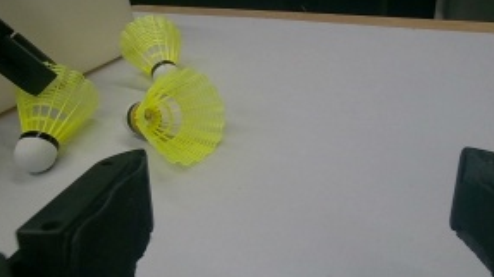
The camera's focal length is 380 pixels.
Approaching the top shuttlecock seen at (x=150, y=35) to sweep it over to the yellow shuttlecock seen at (x=54, y=112): come at it from the right or left, in camera terms?
Right.
Turn this photo 90° to the right: does the top shuttlecock seen at (x=150, y=35) end up above or below the yellow shuttlecock seen at (x=54, y=112)?
Below.
